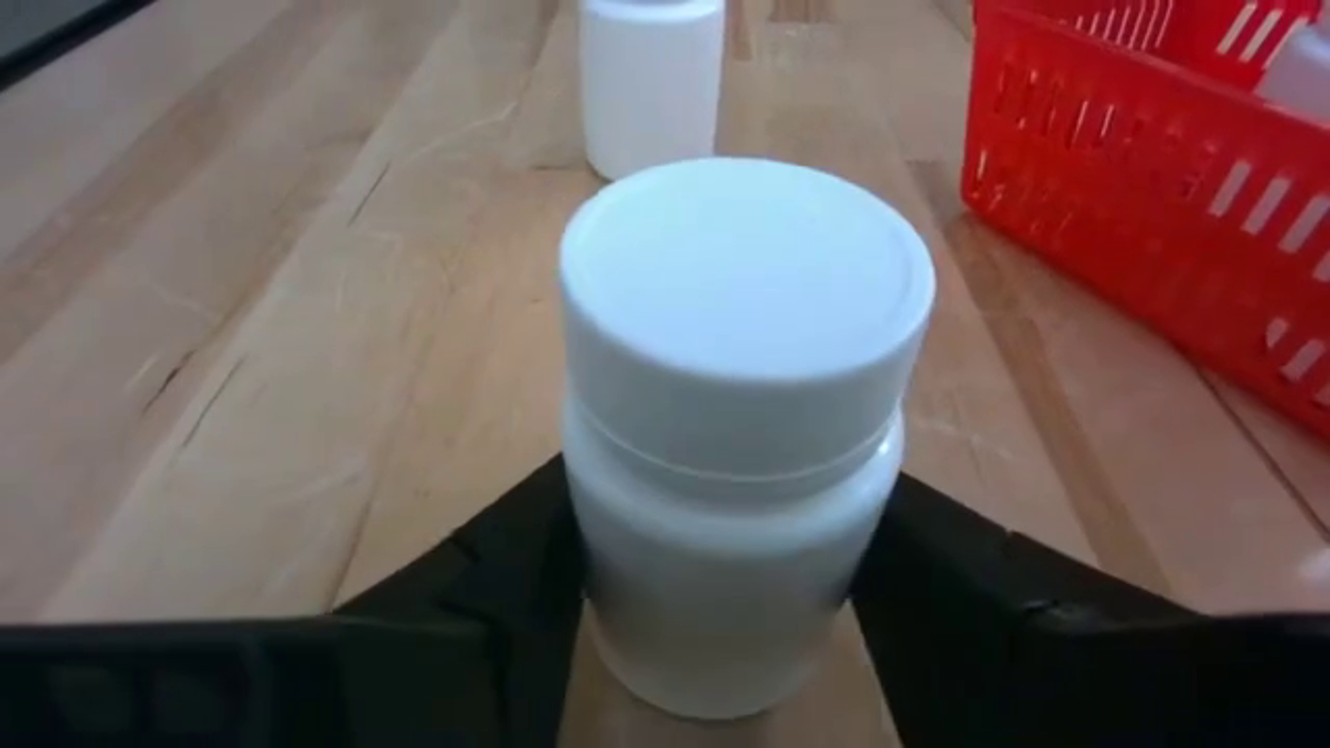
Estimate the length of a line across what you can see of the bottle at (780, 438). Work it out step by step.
Actual span ≈ 3.6 cm
Endpoints: (564, 438), (902, 438)
Span in the image = 902 - 564 = 338 px
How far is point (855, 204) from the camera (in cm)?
6.7
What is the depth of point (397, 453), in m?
0.133
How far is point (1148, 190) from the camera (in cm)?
14.5
